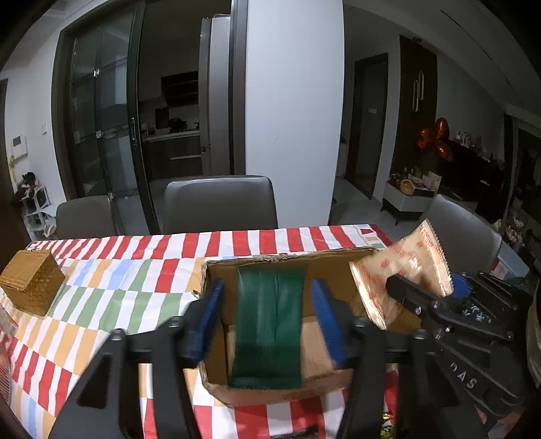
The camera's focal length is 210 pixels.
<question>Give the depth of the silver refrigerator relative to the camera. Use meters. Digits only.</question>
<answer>1.086</answer>
